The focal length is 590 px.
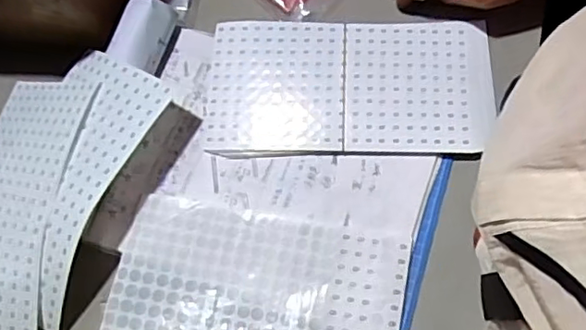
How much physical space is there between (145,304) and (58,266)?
74 mm

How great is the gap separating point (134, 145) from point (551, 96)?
31.7cm

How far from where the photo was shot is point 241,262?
0.490m

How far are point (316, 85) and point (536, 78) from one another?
212 millimetres

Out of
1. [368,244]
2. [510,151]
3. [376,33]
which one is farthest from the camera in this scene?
[376,33]

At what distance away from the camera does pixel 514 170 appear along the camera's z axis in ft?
0.994

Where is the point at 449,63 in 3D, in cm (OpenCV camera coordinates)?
(13.9, -9.0, 51.4)

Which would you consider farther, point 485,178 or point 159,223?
point 159,223

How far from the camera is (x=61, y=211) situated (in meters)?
0.491

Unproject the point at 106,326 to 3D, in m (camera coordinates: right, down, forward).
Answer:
(-0.144, 0.126, 0.489)

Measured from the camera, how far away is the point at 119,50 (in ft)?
1.738

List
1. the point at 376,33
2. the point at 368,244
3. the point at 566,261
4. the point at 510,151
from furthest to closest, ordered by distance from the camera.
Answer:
1. the point at 376,33
2. the point at 368,244
3. the point at 510,151
4. the point at 566,261

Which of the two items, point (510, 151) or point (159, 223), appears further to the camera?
point (159, 223)

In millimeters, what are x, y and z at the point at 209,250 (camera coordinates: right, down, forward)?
(-67, 69, 497)

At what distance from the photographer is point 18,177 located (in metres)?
0.522

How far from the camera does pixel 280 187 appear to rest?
510 millimetres

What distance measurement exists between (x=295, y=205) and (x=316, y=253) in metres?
0.044

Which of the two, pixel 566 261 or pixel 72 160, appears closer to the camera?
pixel 566 261

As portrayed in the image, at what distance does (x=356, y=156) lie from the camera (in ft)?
1.657

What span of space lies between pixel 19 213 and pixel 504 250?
1.272 feet

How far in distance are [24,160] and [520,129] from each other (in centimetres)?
40.8

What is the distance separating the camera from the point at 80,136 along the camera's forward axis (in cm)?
50.7

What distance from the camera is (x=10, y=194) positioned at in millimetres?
520
